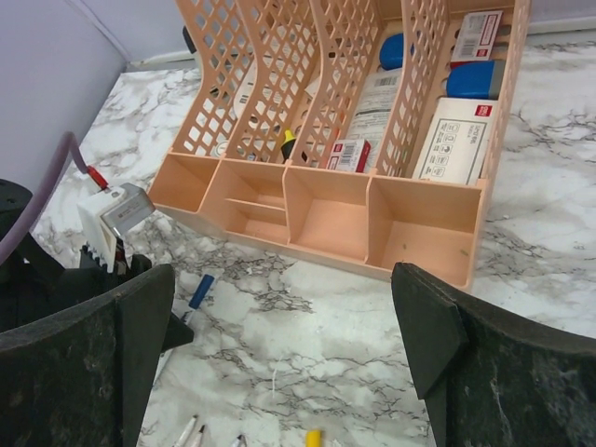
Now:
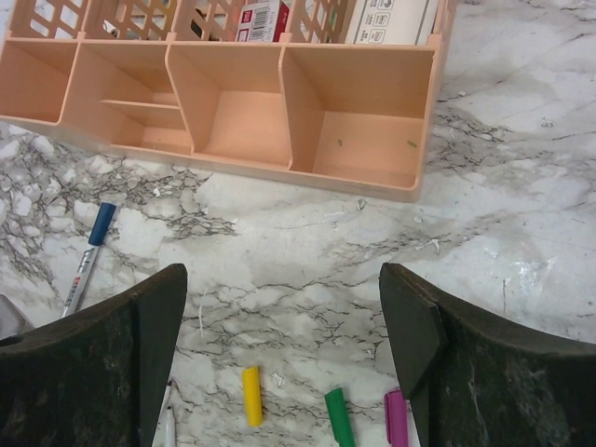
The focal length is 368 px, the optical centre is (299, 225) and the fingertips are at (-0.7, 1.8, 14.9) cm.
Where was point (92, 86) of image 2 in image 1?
[222, 188]
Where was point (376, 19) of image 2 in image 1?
[438, 159]
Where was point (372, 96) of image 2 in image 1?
[433, 214]
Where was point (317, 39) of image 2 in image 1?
[392, 170]
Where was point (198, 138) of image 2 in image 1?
[294, 232]
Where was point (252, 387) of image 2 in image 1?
out of view
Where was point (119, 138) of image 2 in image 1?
[231, 226]
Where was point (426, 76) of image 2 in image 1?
[475, 206]
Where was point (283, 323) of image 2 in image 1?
[346, 393]
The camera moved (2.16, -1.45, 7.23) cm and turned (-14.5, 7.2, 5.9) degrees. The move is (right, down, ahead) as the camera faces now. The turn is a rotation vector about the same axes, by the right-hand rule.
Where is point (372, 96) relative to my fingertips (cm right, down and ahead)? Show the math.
Same point in image 1: (433, 214)
Lens distortion: small
Corrected for the turn = (433, 214) rotated by (14.5, -7.2, -5.9) degrees = (381, 109)
Shift in y = 109 − 96 = 13 px
Pixels from centre = 109 − 225 = -116 px
Depth = (focal length × move down − pixels from centre × move ahead) ÷ shift = (368 × (-1.45) − (-116) × 7.23) ÷ 13 = (-533.6 − (-838.68)) ÷ 13 = 305.08 ÷ 13 = 23.5 cm
Right of the camera = (x − centre x) × depth ÷ focal length = (372 − 299) × 23.5 ÷ 368 = 4.7 cm
Down from the camera = (y − centre y) × depth ÷ focal length = (96 − 225) × 23.5 ÷ 368 = -8.2 cm
Offset = (right, down, depth) − fingertips = (4.7, -8.2, 23.5) − (-0.7, 1.8, 14.9) = (5.4, -10.0, 8.6) cm
Between the fingers? no
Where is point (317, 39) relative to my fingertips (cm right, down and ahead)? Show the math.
Same point in image 1: (392, 170)
Lens distortion: small
Corrected for the turn = (392, 170) rotated by (14.5, -7.2, -5.9) degrees = (338, 64)
Shift in y = 64 − 39 = 25 px
Pixels from centre = 64 − 225 = -161 px
Depth = (focal length × move down − pixels from centre × move ahead) ÷ shift = (368 × (-1.45) − (-161) × 7.23) ÷ 25 = (-533.6 − (-1164.03)) ÷ 25 = 630.43 ÷ 25 = 25.2 cm
Right of the camera = (x − centre x) × depth ÷ focal length = (317 − 299) × 25.2 ÷ 368 = 1.2 cm
Down from the camera = (y − centre y) × depth ÷ focal length = (39 − 225) × 25.2 ÷ 368 = -12.7 cm
Offset = (right, down, depth) − fingertips = (1.2, -12.7, 25.2) − (-0.7, 1.8, 14.9) = (1.9, -14.5, 10.3) cm
Between the fingers? no
